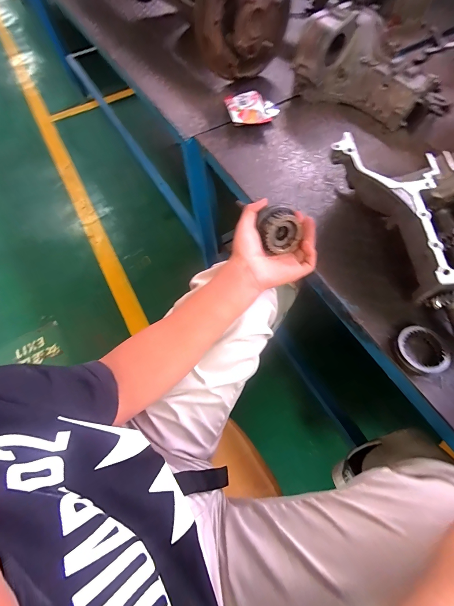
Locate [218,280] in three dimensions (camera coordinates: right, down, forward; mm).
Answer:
(-12, -30, 376)

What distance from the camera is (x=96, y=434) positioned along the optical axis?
0.32 meters

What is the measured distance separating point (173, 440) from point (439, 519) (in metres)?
0.33

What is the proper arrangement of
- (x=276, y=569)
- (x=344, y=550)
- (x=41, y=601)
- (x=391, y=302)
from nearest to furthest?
1. (x=41, y=601)
2. (x=344, y=550)
3. (x=276, y=569)
4. (x=391, y=302)

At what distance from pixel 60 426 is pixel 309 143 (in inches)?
29.46

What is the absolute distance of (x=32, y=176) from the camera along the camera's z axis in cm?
172.3

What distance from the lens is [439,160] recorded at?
45.8 centimetres

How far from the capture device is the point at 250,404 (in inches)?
42.03

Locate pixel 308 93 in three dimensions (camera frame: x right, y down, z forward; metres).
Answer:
(0.217, -0.553, 0.738)

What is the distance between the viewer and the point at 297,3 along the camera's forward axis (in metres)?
0.87

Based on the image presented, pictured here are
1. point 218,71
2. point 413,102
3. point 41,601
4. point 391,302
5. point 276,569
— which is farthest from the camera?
point 218,71

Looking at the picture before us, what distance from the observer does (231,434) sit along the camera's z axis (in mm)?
634

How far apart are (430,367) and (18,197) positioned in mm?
2227

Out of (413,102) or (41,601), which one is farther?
(413,102)

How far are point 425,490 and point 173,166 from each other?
82.75 inches

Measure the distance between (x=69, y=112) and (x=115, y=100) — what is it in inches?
13.68

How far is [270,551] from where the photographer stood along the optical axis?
35.7cm

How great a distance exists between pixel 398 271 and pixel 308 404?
681 millimetres

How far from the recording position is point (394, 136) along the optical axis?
2.244ft

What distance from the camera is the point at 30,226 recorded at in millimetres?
1713

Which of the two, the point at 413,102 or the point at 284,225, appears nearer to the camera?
the point at 284,225

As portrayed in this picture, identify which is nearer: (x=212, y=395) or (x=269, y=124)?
(x=212, y=395)

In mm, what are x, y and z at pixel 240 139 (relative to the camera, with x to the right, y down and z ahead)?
(34, -401, 685)
